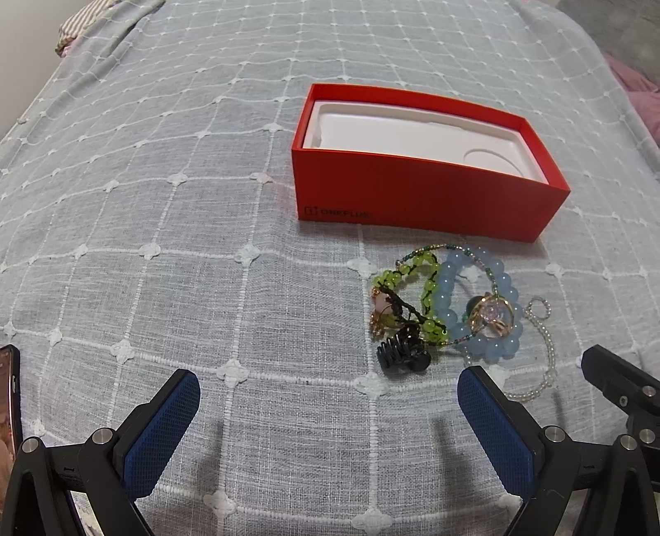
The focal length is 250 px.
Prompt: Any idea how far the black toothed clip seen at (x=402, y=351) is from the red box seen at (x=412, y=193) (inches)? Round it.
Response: 4 inches

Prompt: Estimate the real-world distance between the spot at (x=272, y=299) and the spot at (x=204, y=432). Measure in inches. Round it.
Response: 3 inches

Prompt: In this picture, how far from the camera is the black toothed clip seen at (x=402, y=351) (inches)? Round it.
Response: 6 inches

